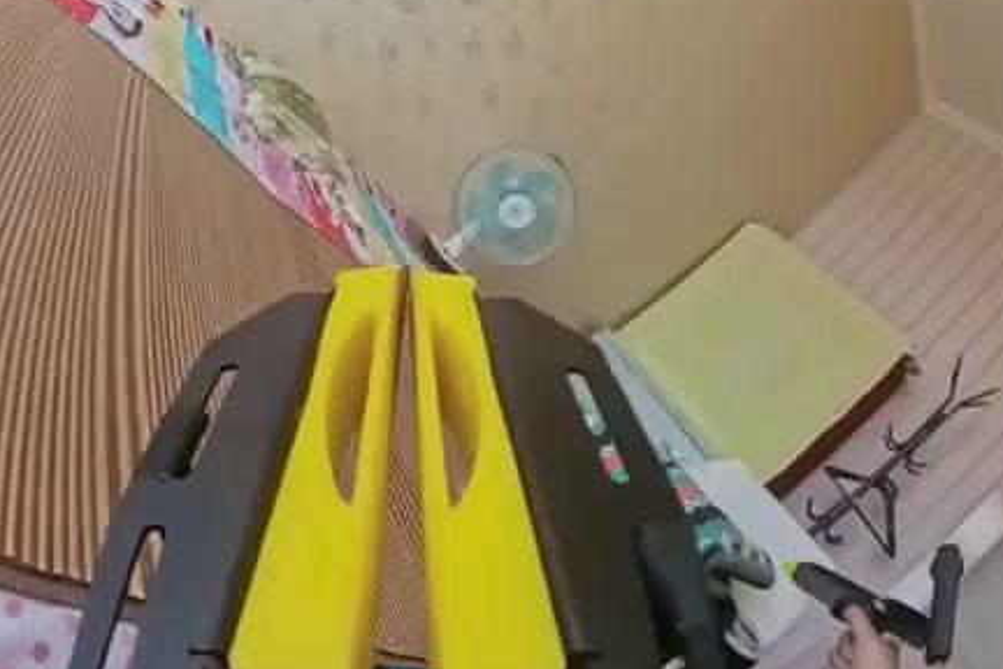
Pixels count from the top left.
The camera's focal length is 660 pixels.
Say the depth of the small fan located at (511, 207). 212.9cm
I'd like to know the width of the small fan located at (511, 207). 39.3cm
